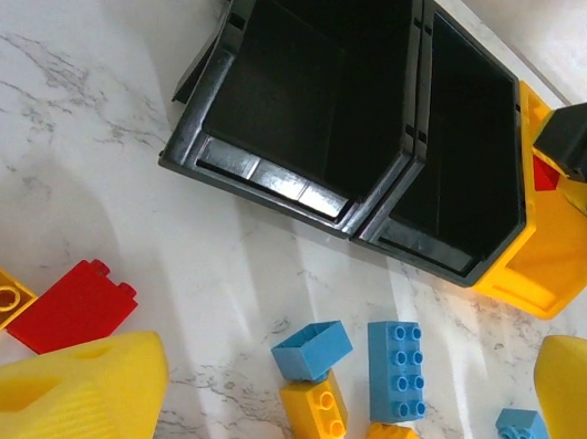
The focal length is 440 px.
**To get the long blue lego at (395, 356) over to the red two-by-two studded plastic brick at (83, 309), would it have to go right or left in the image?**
Left.

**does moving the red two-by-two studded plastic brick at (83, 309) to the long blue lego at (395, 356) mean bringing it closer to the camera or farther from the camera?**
Farther.

